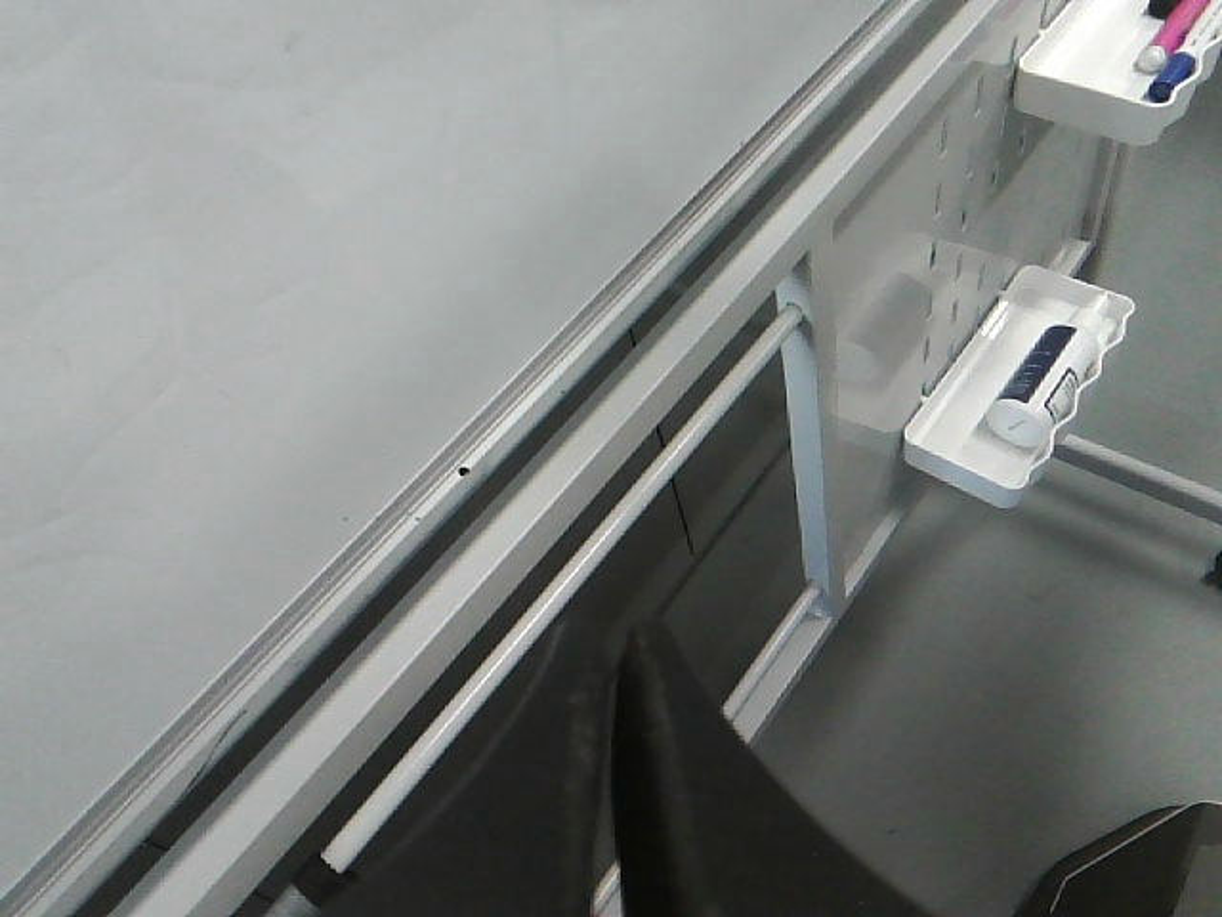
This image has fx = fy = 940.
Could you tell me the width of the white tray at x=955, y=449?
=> 9.0 cm
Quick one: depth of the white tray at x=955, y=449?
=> 64.1 cm
